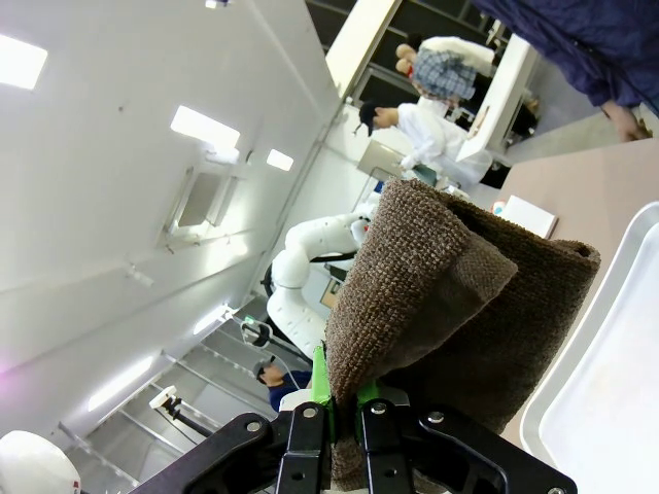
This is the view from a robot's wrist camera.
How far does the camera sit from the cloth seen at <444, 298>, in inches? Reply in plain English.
3.8 inches or so.
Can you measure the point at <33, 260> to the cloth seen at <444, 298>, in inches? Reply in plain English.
Roughly 83.7 inches.
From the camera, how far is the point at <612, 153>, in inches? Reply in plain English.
Somewhere near 20.5 inches.
